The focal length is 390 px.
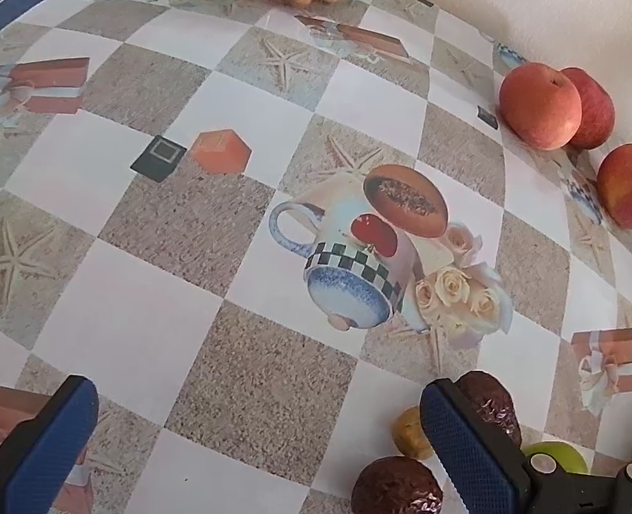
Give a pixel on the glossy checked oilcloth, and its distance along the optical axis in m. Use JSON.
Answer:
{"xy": [136, 326], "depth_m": 0.149}

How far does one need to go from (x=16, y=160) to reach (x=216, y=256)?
126 millimetres

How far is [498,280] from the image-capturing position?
213mm

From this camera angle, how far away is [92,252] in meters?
0.155

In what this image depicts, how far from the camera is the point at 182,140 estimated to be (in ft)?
0.618

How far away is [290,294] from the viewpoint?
0.574 ft

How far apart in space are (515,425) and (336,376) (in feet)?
0.299

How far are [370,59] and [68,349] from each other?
0.264 metres

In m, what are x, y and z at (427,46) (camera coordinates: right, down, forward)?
(0.106, -0.185, 0.300)

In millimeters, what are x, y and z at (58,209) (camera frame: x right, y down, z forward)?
(-123, -24, 156)

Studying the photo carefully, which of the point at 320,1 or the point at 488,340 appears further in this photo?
the point at 320,1

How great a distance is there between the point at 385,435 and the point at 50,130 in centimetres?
23.3

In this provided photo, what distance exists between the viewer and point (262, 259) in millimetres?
177

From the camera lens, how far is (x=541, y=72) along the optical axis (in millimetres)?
244

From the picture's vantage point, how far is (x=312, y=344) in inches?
6.65

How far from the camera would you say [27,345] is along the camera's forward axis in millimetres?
129

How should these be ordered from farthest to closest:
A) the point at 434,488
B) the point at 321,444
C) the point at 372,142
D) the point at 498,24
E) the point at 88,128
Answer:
1. the point at 498,24
2. the point at 372,142
3. the point at 88,128
4. the point at 321,444
5. the point at 434,488

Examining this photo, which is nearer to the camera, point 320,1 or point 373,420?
point 373,420
